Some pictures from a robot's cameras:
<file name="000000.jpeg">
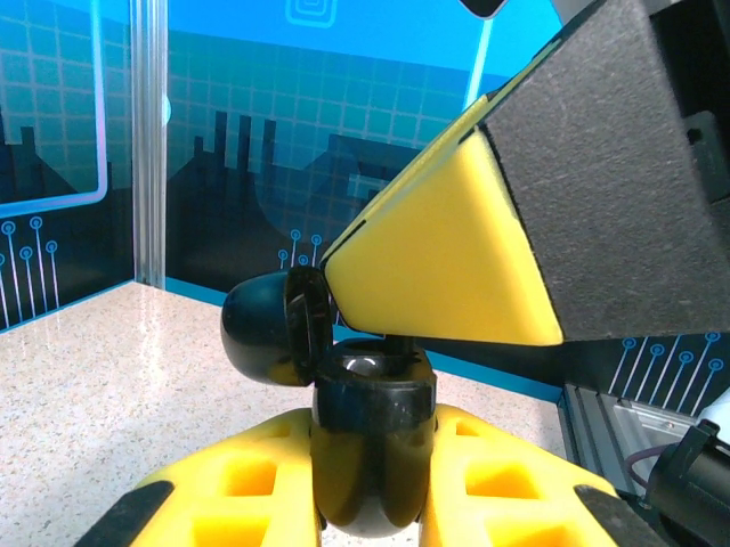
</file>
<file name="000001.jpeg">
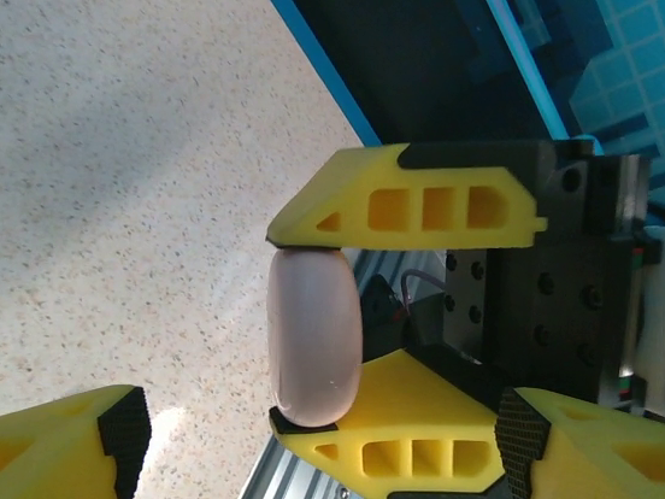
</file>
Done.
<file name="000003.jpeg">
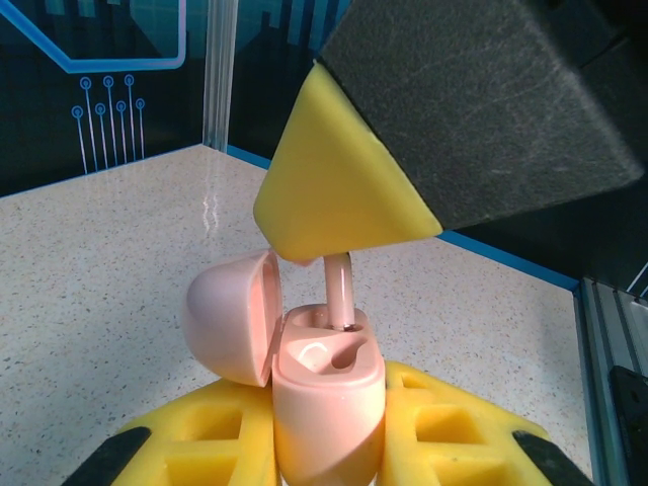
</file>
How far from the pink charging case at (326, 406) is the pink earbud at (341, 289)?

Going straight from the pink earbud at (341, 289) to the pink charging case at (326, 406) covers 2.9 cm.

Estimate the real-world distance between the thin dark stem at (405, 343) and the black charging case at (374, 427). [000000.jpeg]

The Euclidean distance from the thin dark stem at (405, 343) to the black charging case at (374, 427) measures 2.4 cm.

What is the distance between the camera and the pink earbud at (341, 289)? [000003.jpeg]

In camera coordinates, the pink earbud at (341, 289) has a depth of 8.5 cm.

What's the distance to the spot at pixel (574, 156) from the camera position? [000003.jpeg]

The depth at the spot at pixel (574, 156) is 6.1 cm.

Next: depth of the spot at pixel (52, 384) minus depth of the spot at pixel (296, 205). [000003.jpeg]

The front-to-back separation from the spot at pixel (296, 205) back to the spot at pixel (52, 384) is 22.1 cm.

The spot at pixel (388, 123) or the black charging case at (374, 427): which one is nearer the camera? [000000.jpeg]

Between the spot at pixel (388, 123) and the black charging case at (374, 427), the lens is nearest to the black charging case at (374, 427).

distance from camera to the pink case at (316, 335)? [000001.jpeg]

From the lens, the pink case at (316, 335) is about 10.6 cm away.

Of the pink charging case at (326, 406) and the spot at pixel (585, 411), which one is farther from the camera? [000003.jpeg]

Of the pair the spot at pixel (585, 411) and the pink charging case at (326, 406), the one farther out is the spot at pixel (585, 411).

